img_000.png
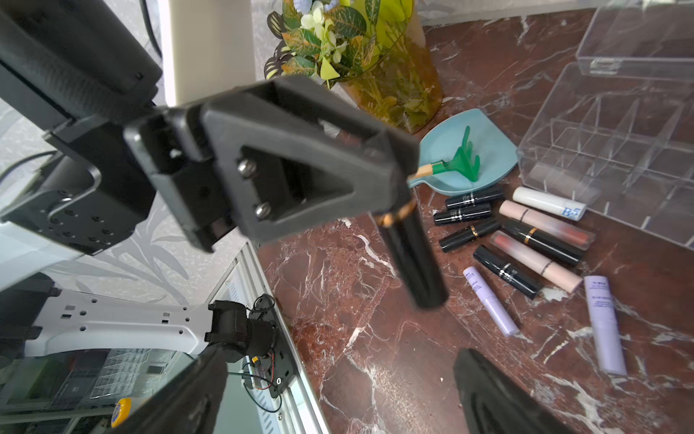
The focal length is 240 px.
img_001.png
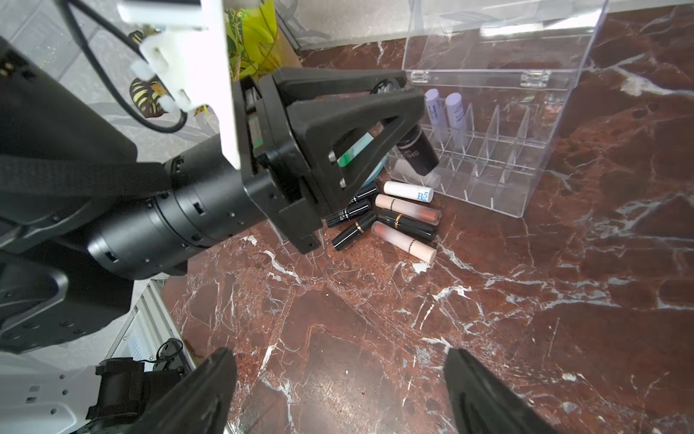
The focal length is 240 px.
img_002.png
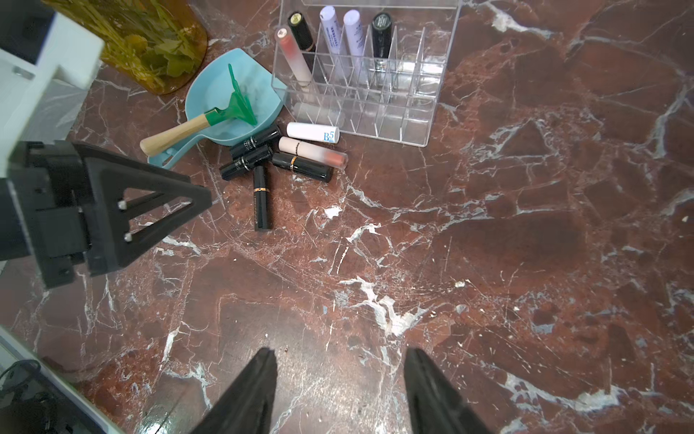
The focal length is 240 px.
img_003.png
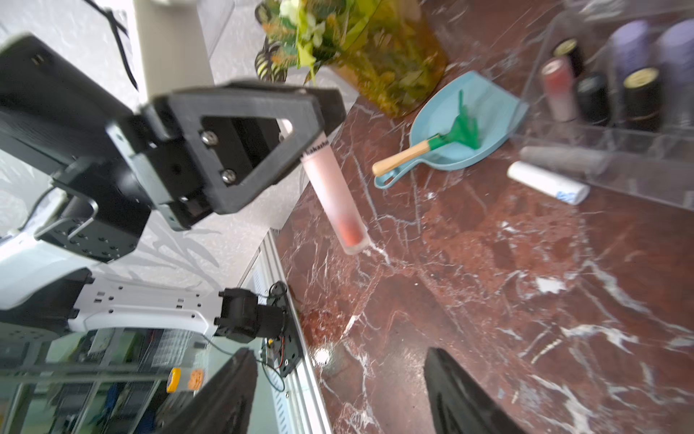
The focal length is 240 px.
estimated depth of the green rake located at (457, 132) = 35 centimetres
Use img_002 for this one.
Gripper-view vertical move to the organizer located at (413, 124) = Up
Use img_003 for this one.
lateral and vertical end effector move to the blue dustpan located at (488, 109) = Right 20 centimetres, then up 6 centimetres
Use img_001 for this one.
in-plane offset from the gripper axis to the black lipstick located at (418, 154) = Right 6 centimetres, then up 5 centimetres
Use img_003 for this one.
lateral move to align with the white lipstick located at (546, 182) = Right 21 centimetres
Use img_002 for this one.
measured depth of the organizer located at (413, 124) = 29 centimetres
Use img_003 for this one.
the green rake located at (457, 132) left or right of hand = Right
